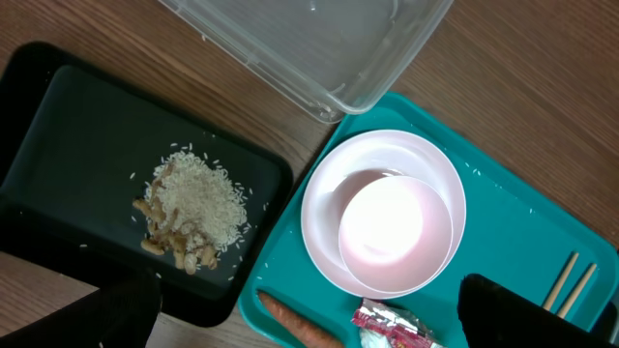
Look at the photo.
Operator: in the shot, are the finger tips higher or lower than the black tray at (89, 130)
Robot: Lower.
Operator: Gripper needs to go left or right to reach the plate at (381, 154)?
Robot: Right.
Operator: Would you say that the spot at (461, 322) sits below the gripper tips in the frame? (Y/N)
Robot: Y.
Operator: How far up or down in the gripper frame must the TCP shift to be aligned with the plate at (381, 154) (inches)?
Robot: Down: 2.3 in.
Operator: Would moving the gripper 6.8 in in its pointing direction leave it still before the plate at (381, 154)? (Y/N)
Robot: Y.
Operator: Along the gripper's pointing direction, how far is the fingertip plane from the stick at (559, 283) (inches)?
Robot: Around 8.8 in.
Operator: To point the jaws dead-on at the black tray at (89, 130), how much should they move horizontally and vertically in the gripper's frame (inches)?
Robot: Left: 8.8 in and down: 1.1 in.
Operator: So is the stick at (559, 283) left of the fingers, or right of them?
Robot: Right.
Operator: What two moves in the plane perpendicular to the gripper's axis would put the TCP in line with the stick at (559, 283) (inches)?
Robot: Right: 12.4 in and down: 8.9 in.
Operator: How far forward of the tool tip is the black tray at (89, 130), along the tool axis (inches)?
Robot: Around 9.1 in.
